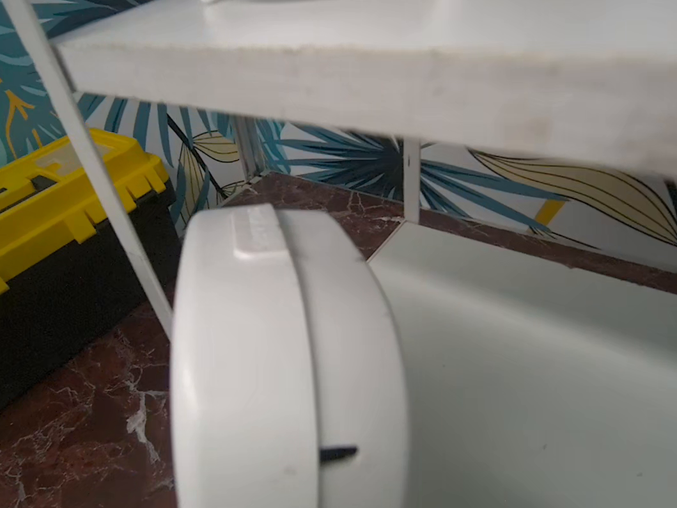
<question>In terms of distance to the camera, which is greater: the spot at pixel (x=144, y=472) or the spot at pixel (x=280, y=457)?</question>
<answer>spot at pixel (x=144, y=472)</answer>
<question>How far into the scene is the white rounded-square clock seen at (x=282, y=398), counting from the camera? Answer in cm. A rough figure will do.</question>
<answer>7</answer>
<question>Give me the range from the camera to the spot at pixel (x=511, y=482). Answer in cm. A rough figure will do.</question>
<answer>18</answer>
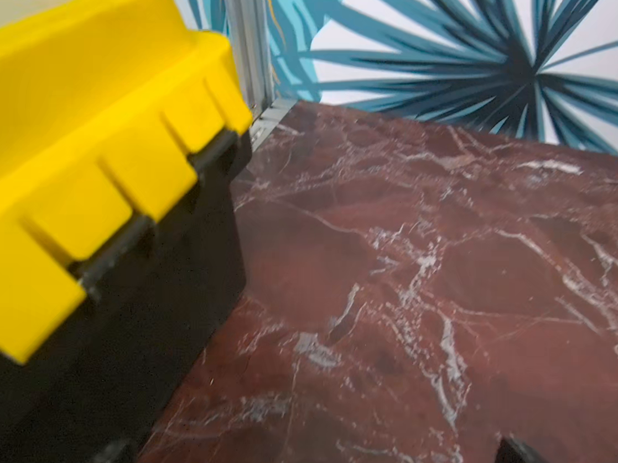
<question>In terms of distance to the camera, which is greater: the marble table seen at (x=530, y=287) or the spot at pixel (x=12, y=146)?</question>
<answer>marble table seen at (x=530, y=287)</answer>
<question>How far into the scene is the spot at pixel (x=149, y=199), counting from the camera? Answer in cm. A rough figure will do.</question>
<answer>13</answer>
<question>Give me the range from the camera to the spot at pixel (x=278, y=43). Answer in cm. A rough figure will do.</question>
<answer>47</answer>
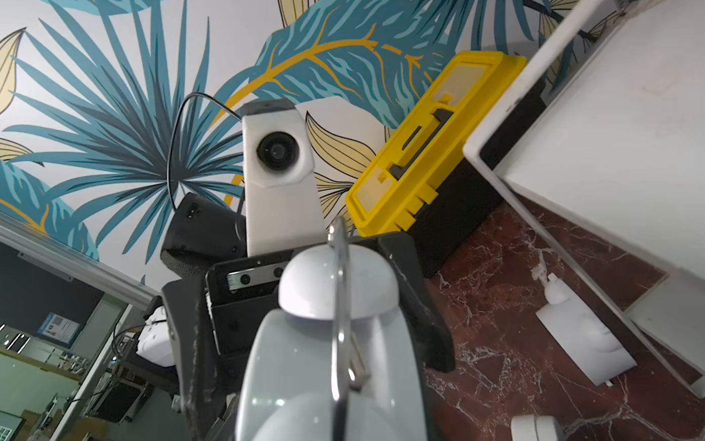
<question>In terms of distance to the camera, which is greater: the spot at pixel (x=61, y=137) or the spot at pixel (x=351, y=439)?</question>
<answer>spot at pixel (x=61, y=137)</answer>
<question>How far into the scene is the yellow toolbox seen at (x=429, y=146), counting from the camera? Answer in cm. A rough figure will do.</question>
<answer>56</answer>
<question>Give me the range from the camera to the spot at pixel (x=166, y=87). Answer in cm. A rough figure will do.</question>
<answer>56</answer>
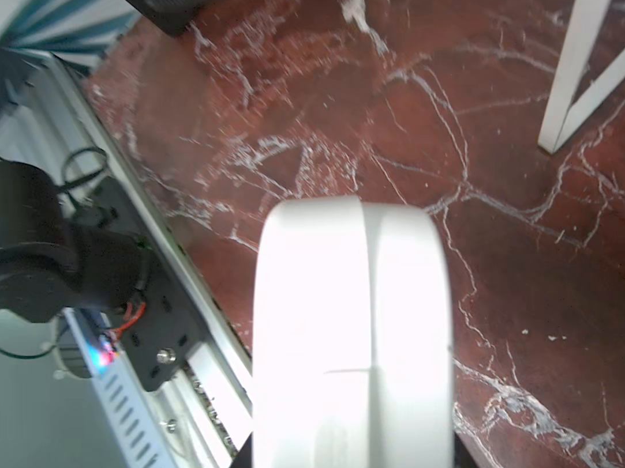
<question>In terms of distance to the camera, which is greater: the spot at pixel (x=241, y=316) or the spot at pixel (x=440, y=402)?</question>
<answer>spot at pixel (x=241, y=316)</answer>
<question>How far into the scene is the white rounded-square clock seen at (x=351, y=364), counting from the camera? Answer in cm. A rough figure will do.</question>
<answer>7</answer>
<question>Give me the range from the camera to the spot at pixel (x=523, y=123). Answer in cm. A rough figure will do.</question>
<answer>26</answer>
